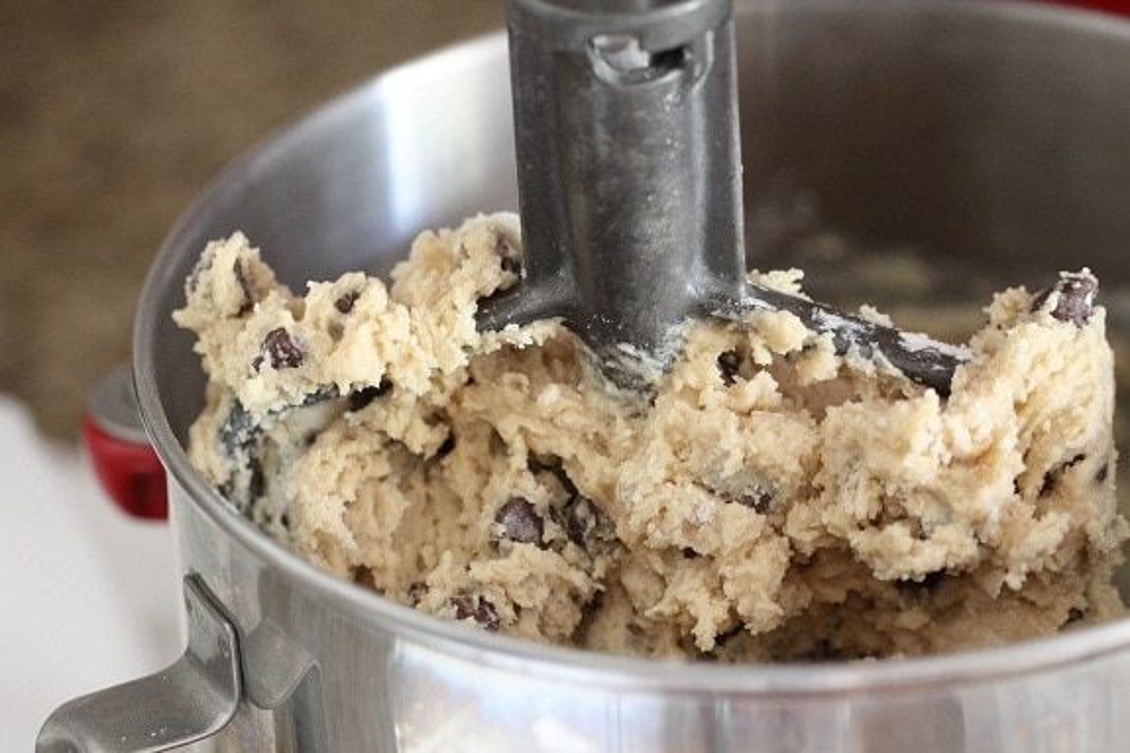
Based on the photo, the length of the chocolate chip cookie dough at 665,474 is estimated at 17.5cm.
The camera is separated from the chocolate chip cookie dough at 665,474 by 46.0cm.
